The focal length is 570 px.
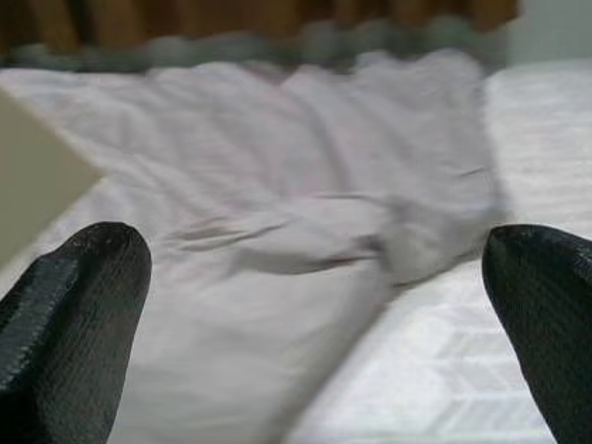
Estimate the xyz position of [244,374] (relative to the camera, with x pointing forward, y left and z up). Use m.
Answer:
(0.474, 0.043, -0.126)

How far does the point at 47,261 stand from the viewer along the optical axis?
81 millimetres

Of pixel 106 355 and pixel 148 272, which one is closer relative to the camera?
pixel 106 355

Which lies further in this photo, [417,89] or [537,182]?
[417,89]

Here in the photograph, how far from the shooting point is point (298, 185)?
0.780 metres

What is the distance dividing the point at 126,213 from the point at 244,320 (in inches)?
13.18

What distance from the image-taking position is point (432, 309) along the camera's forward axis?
22.38 inches

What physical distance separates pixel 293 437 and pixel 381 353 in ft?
0.360

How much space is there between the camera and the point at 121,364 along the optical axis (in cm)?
8.8

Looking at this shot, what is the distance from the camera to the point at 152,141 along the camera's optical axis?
97.5 cm

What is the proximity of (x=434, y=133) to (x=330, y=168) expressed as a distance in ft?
0.622

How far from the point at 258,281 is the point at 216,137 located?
474mm

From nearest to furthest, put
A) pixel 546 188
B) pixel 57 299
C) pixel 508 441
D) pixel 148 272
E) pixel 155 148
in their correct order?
1. pixel 57 299
2. pixel 148 272
3. pixel 508 441
4. pixel 546 188
5. pixel 155 148

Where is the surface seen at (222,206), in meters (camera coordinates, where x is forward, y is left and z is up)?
(0.769, 0.100, 0.021)

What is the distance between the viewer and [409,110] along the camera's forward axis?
96.2cm

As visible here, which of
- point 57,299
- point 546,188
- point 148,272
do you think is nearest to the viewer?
point 57,299

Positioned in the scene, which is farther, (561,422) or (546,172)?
(546,172)

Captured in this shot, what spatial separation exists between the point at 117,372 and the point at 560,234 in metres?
0.071

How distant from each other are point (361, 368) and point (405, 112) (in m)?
0.562

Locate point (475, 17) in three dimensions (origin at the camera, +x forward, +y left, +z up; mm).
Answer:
(1089, -345, 392)

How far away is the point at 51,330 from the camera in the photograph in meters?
0.065

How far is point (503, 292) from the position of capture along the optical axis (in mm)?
99

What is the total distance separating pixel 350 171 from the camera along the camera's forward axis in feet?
2.646
